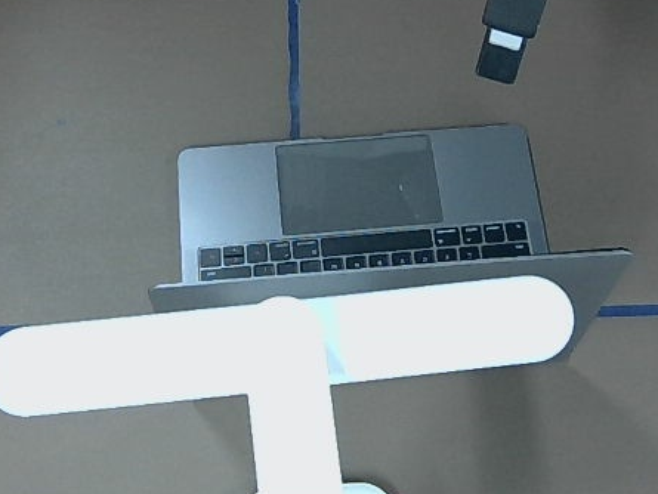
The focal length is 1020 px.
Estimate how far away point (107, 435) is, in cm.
78.8
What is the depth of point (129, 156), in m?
0.89
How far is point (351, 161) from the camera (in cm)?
88.6
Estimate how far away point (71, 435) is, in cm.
78.9
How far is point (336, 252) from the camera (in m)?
0.85
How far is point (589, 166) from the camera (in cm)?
90.6
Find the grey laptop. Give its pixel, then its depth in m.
(268, 221), 0.861 m
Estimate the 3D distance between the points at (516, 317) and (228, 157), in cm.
45.2
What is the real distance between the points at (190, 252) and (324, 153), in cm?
14.4
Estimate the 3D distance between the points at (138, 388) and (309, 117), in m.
0.48
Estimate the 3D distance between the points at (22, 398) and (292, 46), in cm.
53.9
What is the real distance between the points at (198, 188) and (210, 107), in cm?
8.7
